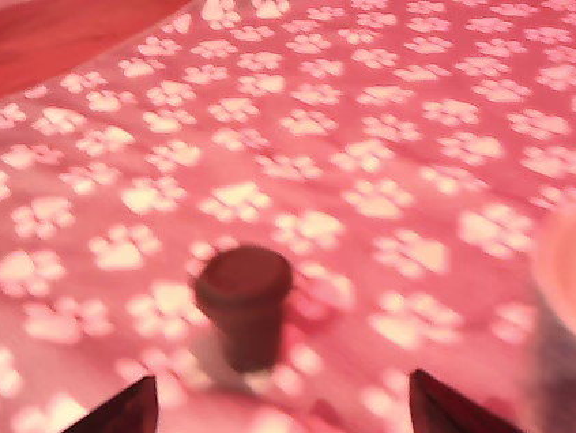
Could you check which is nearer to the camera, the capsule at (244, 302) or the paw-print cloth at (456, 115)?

The capsule is nearer.

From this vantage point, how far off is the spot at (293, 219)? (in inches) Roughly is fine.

12 inches or so.

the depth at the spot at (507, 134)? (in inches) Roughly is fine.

The depth is 14 inches.

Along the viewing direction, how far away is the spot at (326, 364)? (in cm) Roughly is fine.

Depth: 23 centimeters.

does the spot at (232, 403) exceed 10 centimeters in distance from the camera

Yes

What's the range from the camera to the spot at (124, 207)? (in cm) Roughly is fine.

The depth is 31 centimeters.

